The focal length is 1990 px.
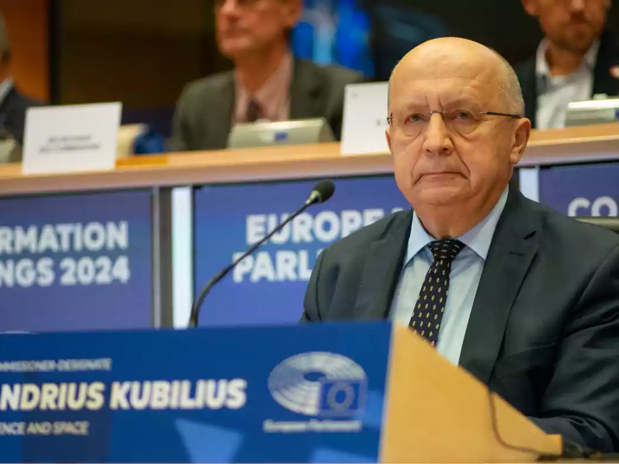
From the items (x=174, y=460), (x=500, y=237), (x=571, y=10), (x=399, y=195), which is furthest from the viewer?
(x=571, y=10)

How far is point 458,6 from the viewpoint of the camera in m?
10.1

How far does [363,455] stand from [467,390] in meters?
0.22

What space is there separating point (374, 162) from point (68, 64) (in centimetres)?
653

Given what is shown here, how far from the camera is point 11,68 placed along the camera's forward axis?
12565 millimetres

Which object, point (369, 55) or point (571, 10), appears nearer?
point (571, 10)

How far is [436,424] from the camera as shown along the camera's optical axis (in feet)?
7.54

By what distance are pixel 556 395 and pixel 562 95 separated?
4.56 meters

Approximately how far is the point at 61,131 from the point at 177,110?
81.0 inches

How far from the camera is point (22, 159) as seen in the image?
7.32 metres

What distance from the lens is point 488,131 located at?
4.04 m

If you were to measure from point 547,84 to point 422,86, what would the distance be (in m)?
4.45

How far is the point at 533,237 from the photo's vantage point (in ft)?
13.0

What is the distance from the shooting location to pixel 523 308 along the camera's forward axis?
3.73 metres

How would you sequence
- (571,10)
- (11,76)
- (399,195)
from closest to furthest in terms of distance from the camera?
(399,195), (571,10), (11,76)

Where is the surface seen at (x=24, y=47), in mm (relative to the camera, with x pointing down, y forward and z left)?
(-1172, 12612, 1806)

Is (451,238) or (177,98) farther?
(177,98)

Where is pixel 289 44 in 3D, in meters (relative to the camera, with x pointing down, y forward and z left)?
(-1.00, 10.56, 0.10)

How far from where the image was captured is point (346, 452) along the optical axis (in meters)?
2.22

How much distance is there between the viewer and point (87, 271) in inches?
265

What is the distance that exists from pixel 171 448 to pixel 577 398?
1.19 metres

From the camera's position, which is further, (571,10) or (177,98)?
(177,98)

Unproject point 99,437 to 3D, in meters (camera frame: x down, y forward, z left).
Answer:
(0.26, 2.53, 0.27)
